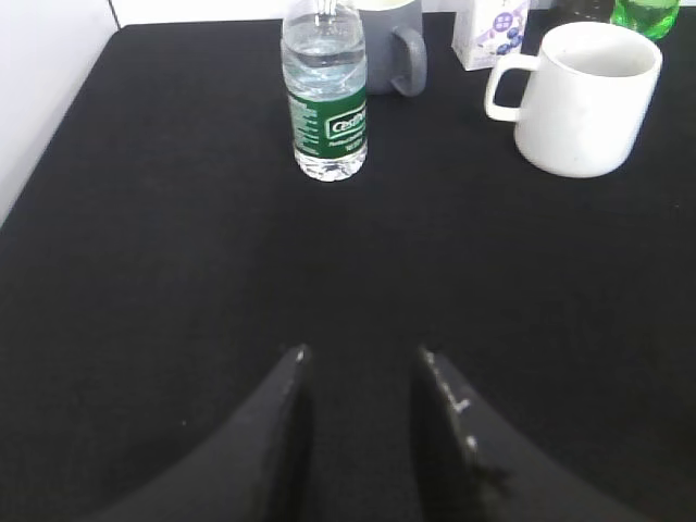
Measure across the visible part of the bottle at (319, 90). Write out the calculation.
Physical size ≈ 5.4 cm
Endpoints: (288, 90), (364, 90)
Size in pixels = 364 − 288 = 76 px
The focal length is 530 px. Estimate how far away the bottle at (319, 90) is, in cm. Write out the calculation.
Distance = focal length × physical size / size in pixels = 530 × 5.4 / 76 = 37.7 cm
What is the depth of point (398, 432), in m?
0.291
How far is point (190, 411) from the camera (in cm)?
30.1
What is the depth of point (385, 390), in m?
0.307
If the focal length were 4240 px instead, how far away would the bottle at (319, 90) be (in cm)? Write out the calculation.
Distance = focal length × physical size / size in pixels = 4240 × 5.4 / 76 = 301.3 cm
